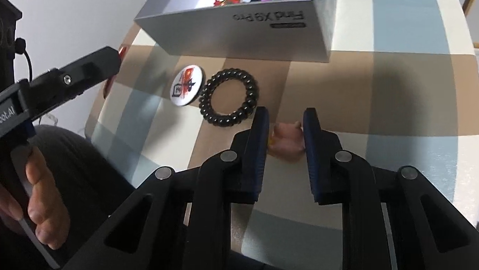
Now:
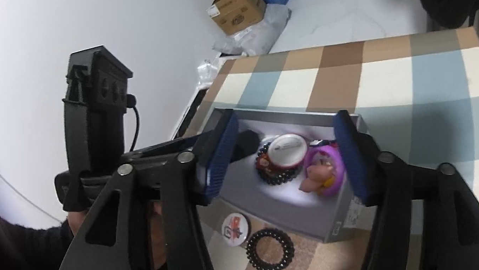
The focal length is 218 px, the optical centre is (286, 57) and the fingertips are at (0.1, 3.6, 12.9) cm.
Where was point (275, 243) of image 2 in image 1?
[235, 85]
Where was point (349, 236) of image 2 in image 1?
[326, 59]
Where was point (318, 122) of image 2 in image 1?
out of view
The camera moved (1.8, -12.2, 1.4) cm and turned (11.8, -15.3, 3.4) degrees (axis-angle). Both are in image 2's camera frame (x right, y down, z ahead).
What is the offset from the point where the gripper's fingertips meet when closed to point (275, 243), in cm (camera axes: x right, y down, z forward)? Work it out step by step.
In image 1: (235, 85)
Lens distortion: too large to triangulate
Depth ≈ 15.7 cm
Right of the camera ≈ -1.1 cm
Down from the camera ≈ 18.3 cm
From the fingertips = (right, down, depth) - fingertips = (-1.1, 18.3, 15.7) - (0.1, 3.6, 12.9) = (-1.2, 14.7, 2.8) cm
Between the fingers? no
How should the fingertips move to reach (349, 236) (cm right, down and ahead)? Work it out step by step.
In image 1: (326, 59)
Lens distortion: too large to triangulate
Depth ≈ 12.6 cm
Right of the camera ≈ 5.0 cm
Down from the camera ≈ 14.4 cm
From the fingertips = (right, down, depth) - fingertips = (5.0, 14.4, 12.6) - (0.1, 3.6, 12.9) = (4.9, 10.8, -0.3) cm
Between the fingers? no
